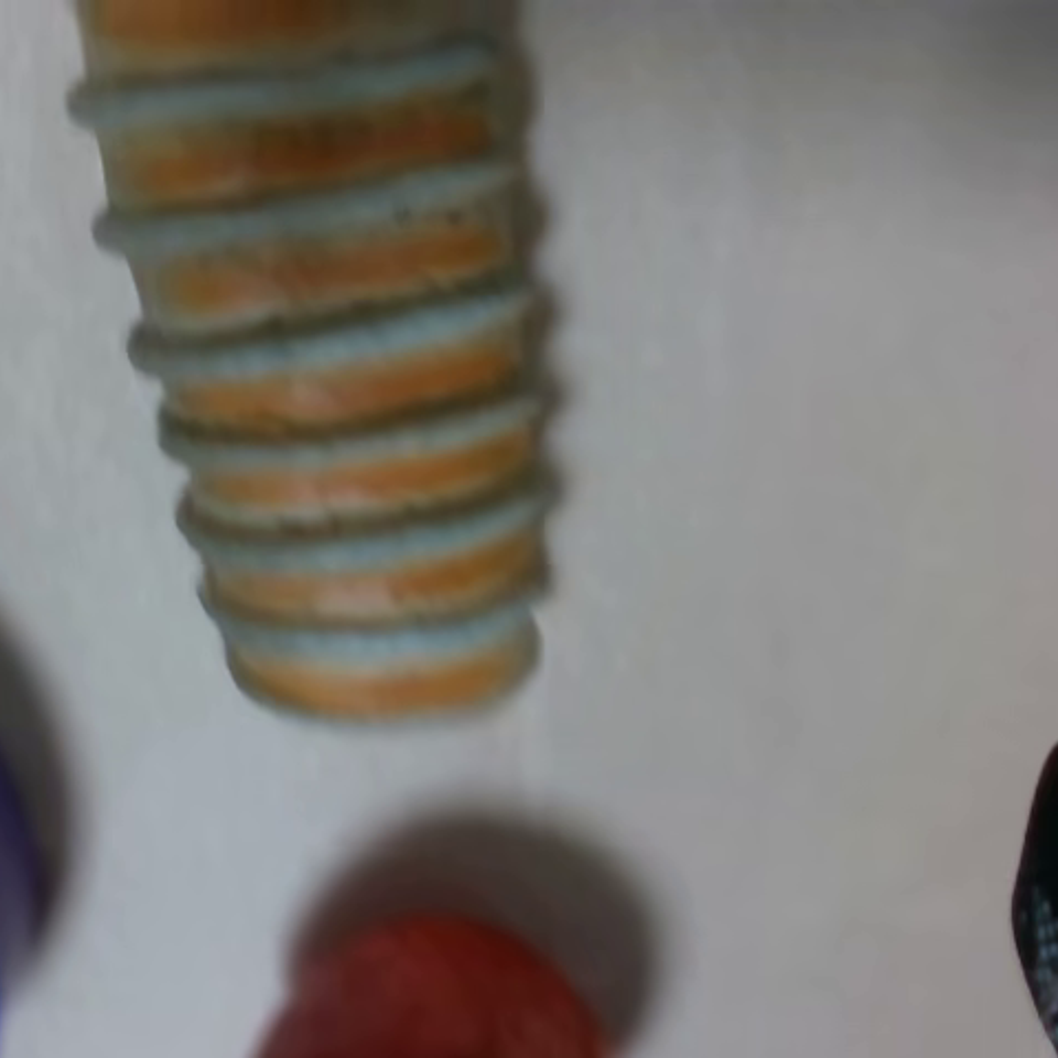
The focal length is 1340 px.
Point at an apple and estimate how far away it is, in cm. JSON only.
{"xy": [437, 1003], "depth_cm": 24.2}
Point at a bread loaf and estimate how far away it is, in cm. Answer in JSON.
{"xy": [340, 373], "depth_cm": 19.4}
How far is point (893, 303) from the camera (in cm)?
22.8
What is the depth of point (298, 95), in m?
0.184
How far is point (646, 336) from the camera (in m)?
0.233
